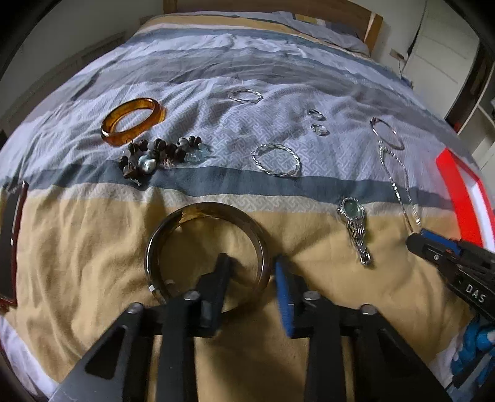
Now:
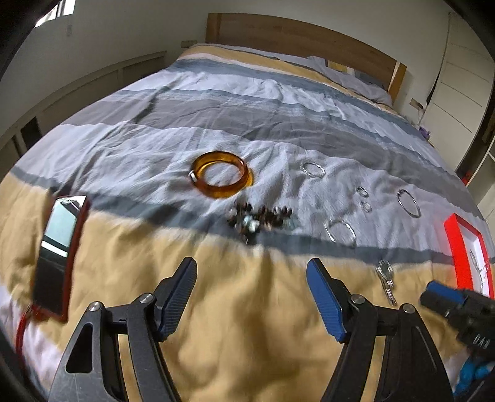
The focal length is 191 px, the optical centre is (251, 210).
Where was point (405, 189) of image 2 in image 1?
[381, 118]
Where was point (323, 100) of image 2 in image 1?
[283, 44]
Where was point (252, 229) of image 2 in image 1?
[146, 170]
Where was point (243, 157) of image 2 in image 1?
[161, 99]
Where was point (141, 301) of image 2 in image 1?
on the gripper
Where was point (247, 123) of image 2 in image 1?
[179, 70]
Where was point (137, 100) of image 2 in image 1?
[83, 80]
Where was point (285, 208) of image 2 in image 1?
[192, 137]
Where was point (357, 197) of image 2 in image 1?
[308, 121]
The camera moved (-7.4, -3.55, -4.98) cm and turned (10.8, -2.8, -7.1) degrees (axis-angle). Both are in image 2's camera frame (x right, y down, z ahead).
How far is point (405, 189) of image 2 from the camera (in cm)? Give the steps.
In image 1: (381, 118)
Lens distortion: too large to triangulate
Depth by eye: about 30.2 cm
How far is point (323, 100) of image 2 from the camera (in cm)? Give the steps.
In image 1: (283, 44)
Lens distortion: too large to triangulate
Depth by eye: about 61.8 cm
